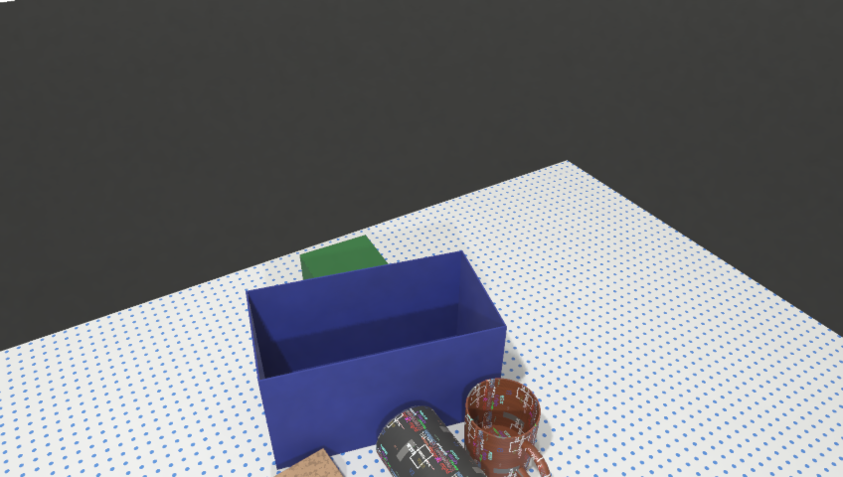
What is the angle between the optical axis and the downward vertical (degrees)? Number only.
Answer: 53
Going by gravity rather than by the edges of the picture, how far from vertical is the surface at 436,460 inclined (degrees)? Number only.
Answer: 81
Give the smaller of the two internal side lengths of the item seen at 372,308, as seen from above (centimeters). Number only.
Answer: 13.0
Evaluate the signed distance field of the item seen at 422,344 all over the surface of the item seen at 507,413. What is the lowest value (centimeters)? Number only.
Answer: 1.4
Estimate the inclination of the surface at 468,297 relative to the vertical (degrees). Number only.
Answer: 0
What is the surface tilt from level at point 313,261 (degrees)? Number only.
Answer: 0
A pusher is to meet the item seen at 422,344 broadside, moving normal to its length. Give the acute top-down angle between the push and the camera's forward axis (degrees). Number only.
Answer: 17
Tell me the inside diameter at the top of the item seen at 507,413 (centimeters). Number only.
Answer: 7.3
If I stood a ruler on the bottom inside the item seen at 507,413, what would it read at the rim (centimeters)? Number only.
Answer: 7.5
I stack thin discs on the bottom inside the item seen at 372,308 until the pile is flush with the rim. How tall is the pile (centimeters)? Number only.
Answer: 14.0
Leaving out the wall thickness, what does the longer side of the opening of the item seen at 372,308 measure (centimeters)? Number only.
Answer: 24.9
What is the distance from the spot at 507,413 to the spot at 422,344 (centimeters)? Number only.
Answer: 14.7
